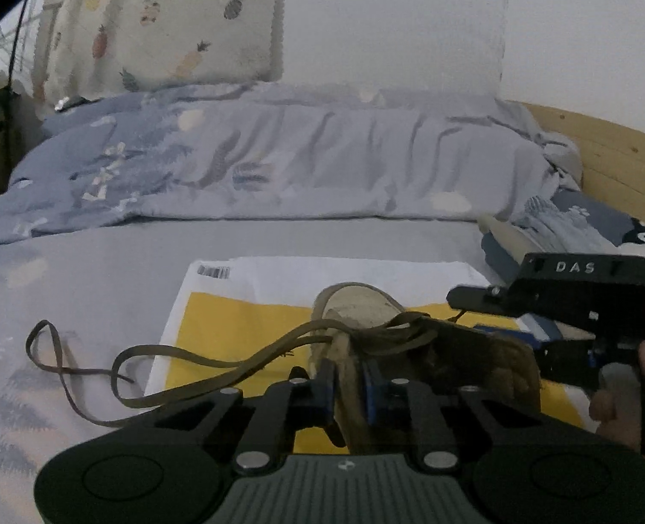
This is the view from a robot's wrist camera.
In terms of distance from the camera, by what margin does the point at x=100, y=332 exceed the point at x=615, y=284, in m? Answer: 0.147
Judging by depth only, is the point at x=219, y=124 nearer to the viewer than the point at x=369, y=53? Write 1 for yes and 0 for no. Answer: 1
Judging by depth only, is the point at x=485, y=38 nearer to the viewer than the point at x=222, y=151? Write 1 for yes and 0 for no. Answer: 0
